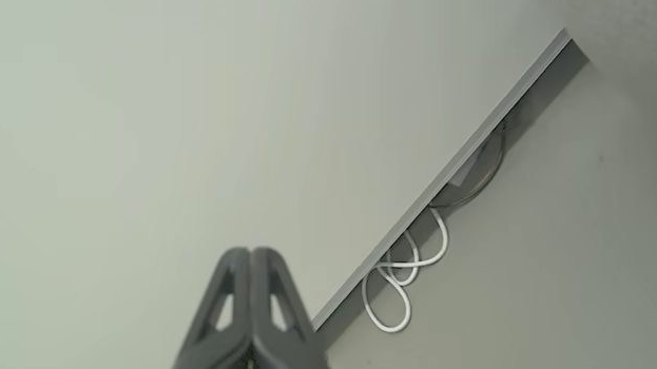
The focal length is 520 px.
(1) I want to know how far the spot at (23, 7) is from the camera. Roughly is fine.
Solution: approx. 56 cm
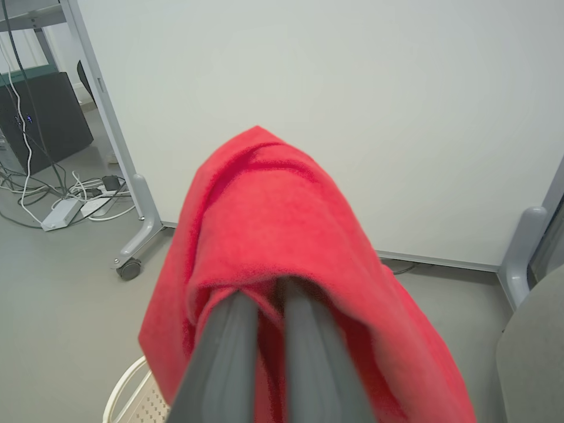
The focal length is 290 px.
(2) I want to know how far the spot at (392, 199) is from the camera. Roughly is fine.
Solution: approx. 63 cm
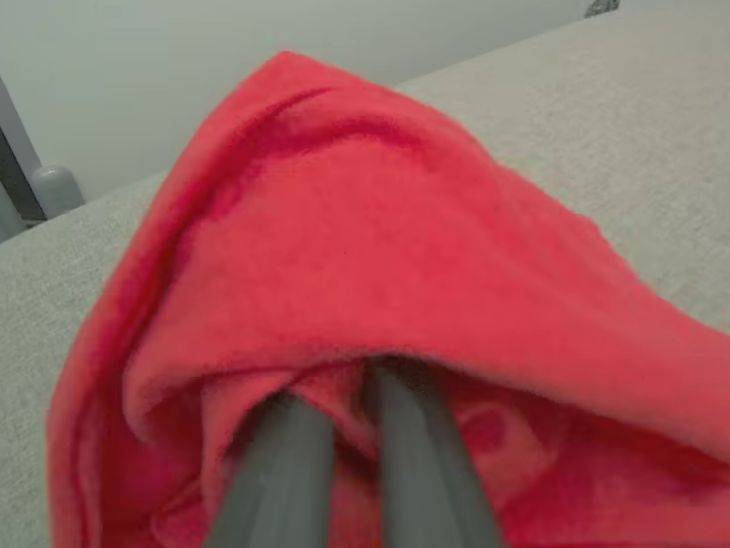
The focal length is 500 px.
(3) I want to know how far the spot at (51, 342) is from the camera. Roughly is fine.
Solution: approx. 19 cm
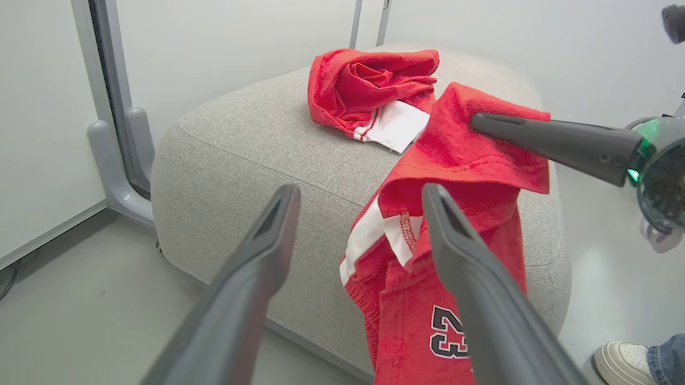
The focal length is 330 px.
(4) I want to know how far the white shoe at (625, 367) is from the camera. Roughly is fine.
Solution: approx. 52 cm
